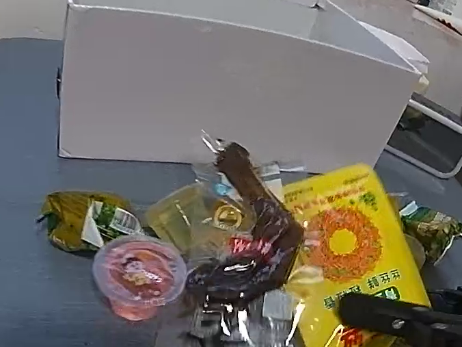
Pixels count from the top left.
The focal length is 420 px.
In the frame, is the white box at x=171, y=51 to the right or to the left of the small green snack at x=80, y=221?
right
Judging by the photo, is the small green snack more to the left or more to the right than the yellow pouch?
left
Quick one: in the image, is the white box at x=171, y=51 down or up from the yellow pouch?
up
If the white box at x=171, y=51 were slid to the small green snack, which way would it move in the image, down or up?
down
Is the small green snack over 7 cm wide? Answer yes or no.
no
